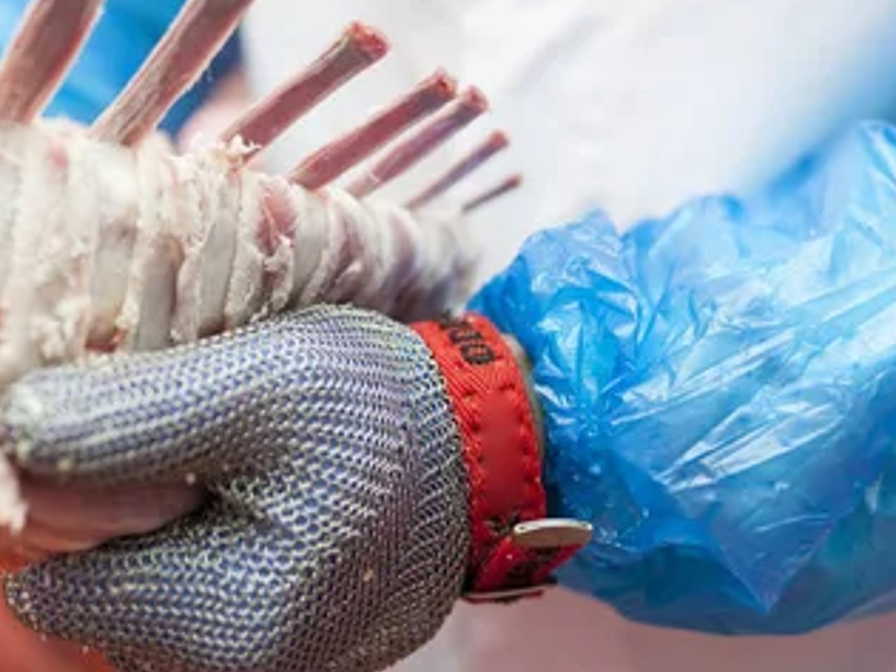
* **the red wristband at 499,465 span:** 7.5 cm
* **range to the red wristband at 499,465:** 52.2 cm
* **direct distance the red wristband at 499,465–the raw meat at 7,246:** 15.0 cm
